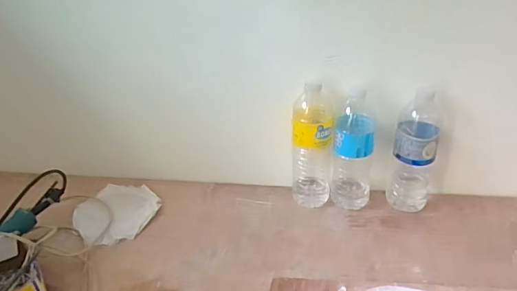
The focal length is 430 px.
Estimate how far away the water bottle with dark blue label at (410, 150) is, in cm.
81.3
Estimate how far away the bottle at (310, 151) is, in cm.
83.8
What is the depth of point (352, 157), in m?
0.79
